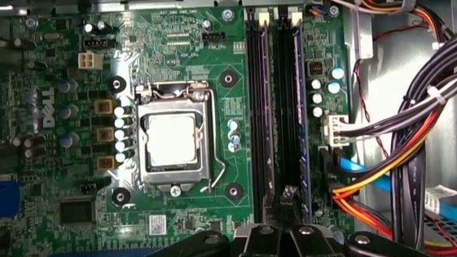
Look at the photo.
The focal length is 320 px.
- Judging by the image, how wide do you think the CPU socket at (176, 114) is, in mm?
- Roughly 49 mm.
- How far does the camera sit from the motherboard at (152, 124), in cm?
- Looks like 21.0 cm.
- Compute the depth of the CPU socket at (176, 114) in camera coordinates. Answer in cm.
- Looks like 21.2 cm.
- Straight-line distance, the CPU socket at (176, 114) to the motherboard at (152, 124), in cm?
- That's roughly 1.7 cm.
